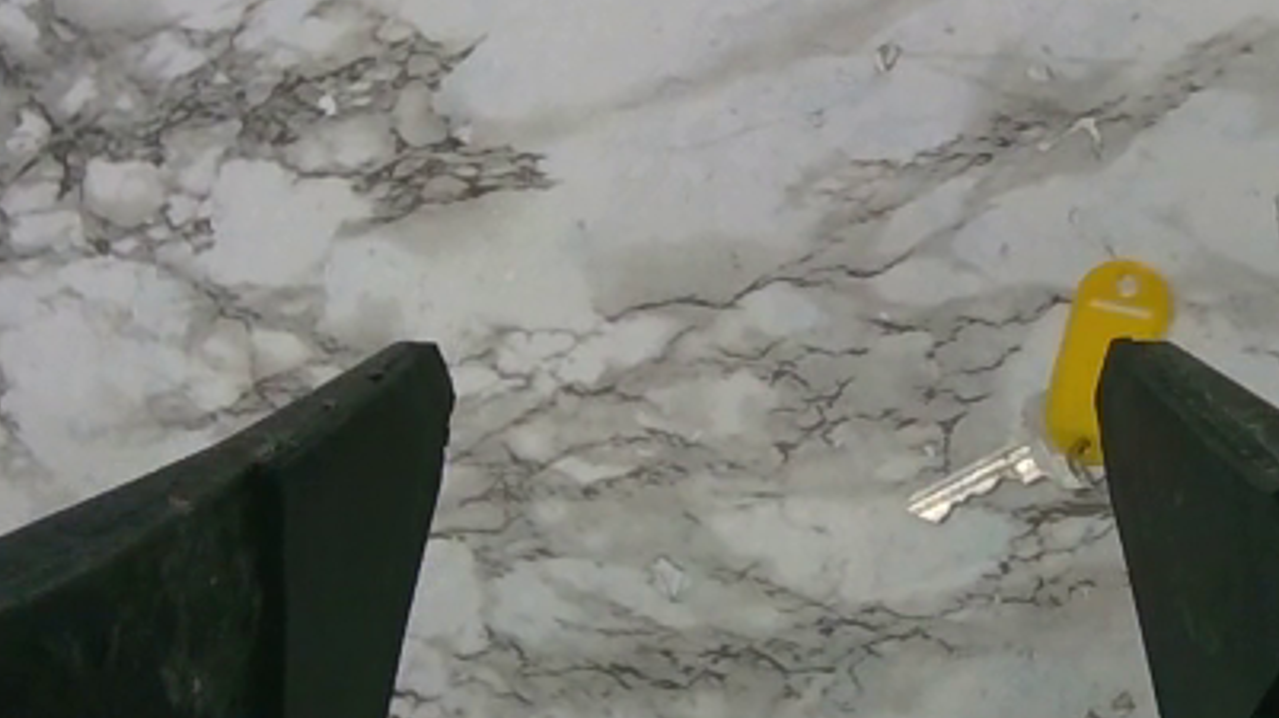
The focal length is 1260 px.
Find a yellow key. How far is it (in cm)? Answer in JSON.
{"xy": [1124, 298], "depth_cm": 29.3}
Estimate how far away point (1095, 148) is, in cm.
30.9
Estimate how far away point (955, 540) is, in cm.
29.1
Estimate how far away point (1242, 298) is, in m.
0.286
